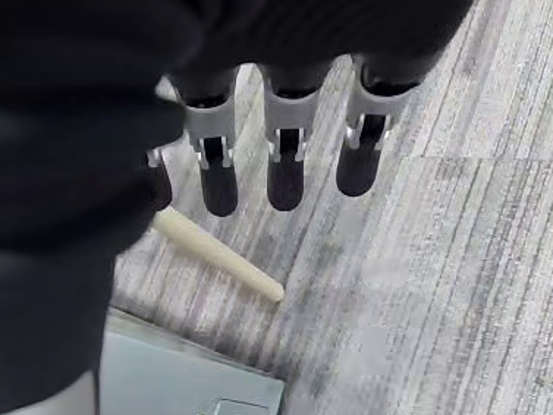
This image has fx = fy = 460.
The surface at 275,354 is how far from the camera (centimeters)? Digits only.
53.0
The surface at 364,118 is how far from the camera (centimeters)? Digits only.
15.4
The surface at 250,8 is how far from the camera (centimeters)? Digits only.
6.9
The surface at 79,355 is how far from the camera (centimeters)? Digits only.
6.5
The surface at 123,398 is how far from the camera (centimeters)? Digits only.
32.8
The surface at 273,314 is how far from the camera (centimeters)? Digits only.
55.6
